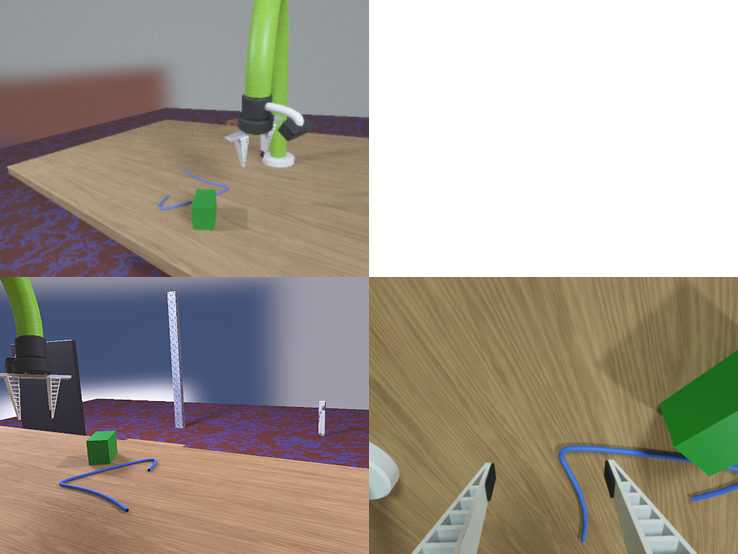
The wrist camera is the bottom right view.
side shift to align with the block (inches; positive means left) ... -4
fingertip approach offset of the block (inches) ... 2
